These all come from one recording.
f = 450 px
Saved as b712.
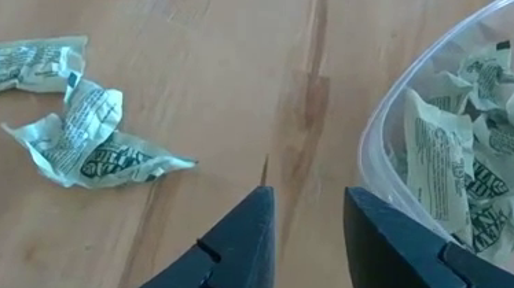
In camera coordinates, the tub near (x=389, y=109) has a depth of 0.166 meters.
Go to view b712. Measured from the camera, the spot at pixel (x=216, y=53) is 0.217 meters away.
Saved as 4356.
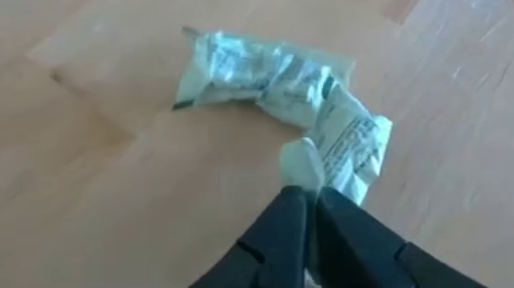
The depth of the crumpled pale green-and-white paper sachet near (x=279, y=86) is 0.135 meters.
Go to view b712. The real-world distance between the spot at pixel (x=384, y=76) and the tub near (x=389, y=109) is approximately 0.064 meters.
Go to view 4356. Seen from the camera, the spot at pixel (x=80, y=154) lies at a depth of 0.124 meters.
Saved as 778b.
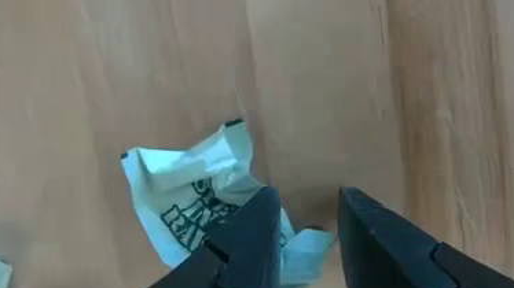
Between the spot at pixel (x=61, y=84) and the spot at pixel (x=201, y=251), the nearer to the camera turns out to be the spot at pixel (x=201, y=251).
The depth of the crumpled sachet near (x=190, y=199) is 0.108 meters.
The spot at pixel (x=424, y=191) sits 0.106 meters from the camera.
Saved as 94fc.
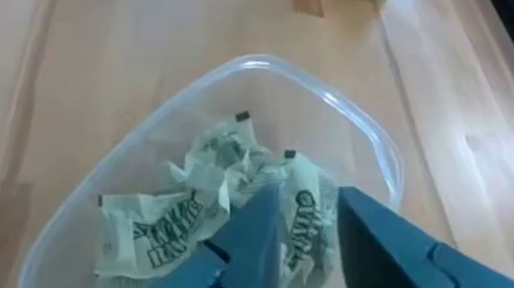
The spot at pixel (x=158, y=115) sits 0.166 meters from the camera.
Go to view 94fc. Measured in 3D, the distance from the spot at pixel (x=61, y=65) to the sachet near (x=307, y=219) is 0.139 meters.
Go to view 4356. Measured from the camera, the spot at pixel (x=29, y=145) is 0.123 meters away.
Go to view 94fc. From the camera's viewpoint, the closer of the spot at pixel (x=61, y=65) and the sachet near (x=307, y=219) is the sachet near (x=307, y=219).
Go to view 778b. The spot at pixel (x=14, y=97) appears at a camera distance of 0.116 meters.
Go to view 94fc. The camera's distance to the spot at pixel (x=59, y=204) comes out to 0.182 meters.
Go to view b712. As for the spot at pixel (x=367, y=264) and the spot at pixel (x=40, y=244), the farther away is the spot at pixel (x=40, y=244).
